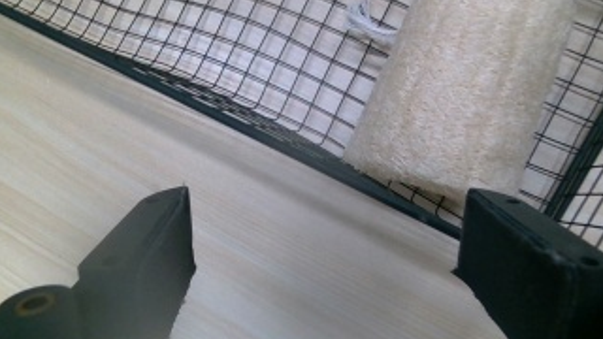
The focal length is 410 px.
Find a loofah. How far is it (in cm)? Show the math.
Location: (464, 76)
Edge pixels: (392, 48), (539, 111)
Span in the image = √((539 − 392)² + (111 − 48)²) = 160 px
True span ≈ 5.4 cm
Distance from the camera = focal length × true span ÷ span in the image = 410 × 5.4 ÷ 160 = 13.8 cm
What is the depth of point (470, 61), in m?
0.132
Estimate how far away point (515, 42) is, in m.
0.131
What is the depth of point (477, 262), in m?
0.090
